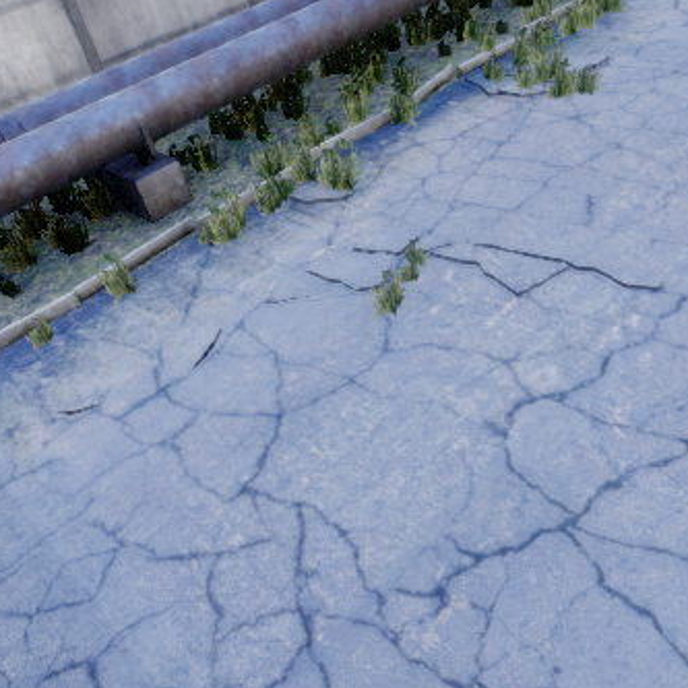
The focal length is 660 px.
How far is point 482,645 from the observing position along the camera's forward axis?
326 centimetres

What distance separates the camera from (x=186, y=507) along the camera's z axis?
14.3 ft

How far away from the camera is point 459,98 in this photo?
8.79 meters

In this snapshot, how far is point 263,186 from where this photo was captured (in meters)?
7.25

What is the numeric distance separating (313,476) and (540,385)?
1703 mm

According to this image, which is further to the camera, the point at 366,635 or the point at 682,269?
the point at 682,269

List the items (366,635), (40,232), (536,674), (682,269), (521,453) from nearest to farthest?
(536,674)
(366,635)
(521,453)
(682,269)
(40,232)

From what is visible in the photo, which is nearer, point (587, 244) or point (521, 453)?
point (521, 453)

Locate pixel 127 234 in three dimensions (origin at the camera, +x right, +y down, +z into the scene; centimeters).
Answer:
(-243, -119, 760)

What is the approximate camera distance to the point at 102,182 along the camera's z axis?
780 cm

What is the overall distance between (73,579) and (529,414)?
3128 mm

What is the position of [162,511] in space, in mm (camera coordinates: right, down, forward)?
(-1207, 1134, 4358)

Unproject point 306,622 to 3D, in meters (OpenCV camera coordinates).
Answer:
(-0.20, 1.55, 3.54)

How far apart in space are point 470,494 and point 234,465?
1.64 meters

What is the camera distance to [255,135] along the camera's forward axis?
914 cm

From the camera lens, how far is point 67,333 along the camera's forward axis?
20.5ft

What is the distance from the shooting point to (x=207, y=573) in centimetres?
391

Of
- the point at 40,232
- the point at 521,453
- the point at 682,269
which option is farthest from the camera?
the point at 40,232

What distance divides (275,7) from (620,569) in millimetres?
8227

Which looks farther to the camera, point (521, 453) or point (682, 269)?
point (682, 269)

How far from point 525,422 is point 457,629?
4.99 feet

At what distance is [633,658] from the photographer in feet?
10.1

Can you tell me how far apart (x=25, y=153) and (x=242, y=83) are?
2566 millimetres
